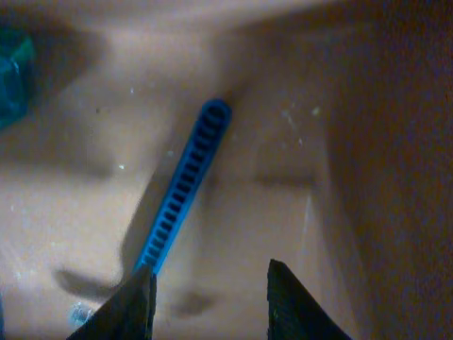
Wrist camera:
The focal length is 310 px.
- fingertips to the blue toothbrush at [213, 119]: 6 centimetres.
